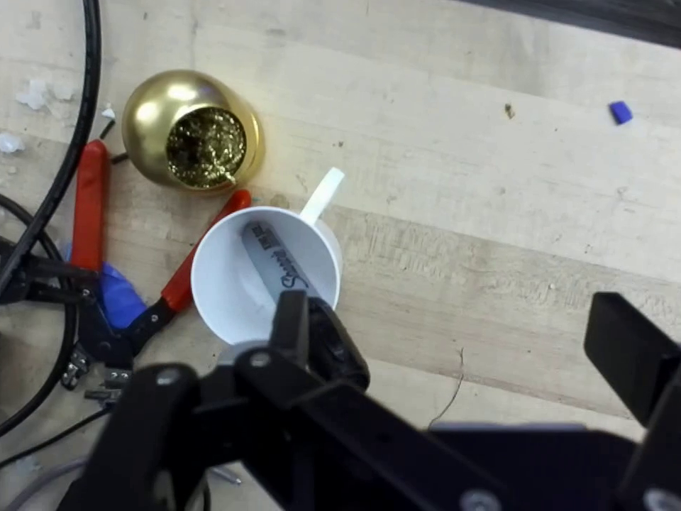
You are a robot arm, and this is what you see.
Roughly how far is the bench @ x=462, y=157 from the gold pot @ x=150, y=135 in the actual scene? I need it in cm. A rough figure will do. They're about 18 cm apart.
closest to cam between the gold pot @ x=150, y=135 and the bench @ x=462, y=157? It looks like the gold pot is nearer.
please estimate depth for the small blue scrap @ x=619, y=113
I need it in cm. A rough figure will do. That's 31 cm.
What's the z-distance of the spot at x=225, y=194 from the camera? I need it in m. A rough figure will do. About 0.33 m from the camera.
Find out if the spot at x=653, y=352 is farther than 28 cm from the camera No.
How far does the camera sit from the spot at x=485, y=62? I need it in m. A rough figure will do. I'd estimate 0.31 m.
